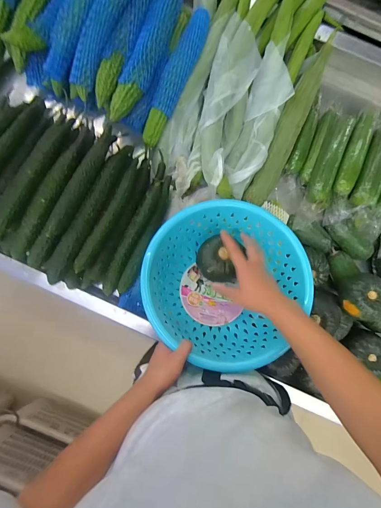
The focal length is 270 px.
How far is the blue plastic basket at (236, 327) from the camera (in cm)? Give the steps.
Opposite edges: (140, 288), (314, 288)
Physical size: about 35.9 cm
Size in the image = 314 - 140 = 174 px
Depth = focal length * physical size / size in the image = 270 * 35.9 / 174 = 55.7 cm
